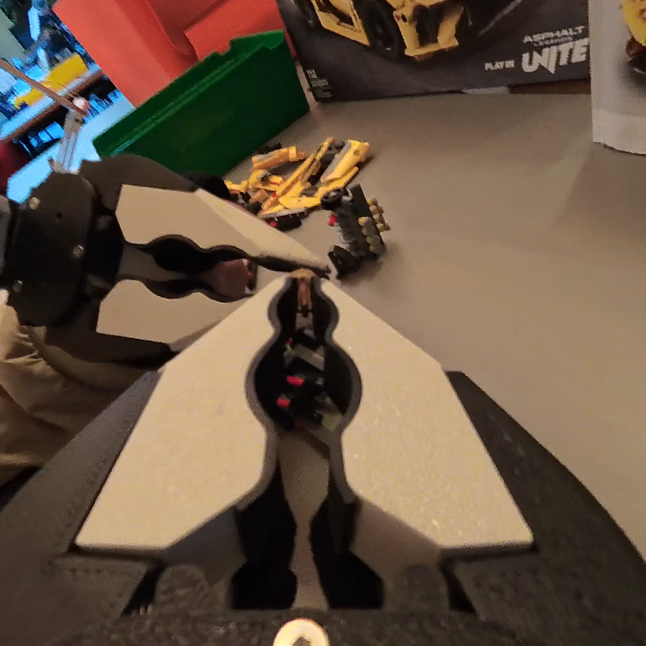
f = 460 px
The camera sees the spot at (581, 258) at a depth of 266 mm.
The spot at (581, 258) and the spot at (479, 238) sit about 68 mm from each other.
Given the spot at (472, 14) and the spot at (268, 552), the farther one from the lens is the spot at (472, 14).
Relative to the camera, the spot at (479, 238) sits at a depth of 317 mm.
In this image, the depth of the spot at (622, 126) is roughly 302 mm.
